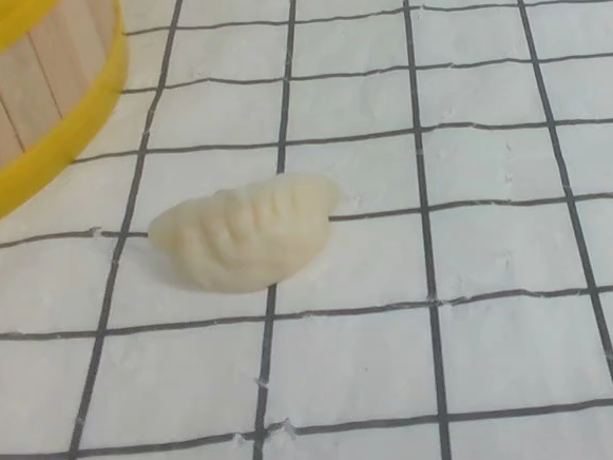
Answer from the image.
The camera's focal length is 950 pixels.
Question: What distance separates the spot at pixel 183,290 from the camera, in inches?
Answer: 11.6 in

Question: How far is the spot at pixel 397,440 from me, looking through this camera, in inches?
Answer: 9.7 in

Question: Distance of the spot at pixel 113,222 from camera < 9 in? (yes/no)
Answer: No

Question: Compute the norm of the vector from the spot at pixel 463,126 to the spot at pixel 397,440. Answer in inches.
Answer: 5.0 in

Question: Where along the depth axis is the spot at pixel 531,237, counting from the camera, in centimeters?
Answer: 28.6 cm

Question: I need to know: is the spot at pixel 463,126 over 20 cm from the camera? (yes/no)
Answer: Yes

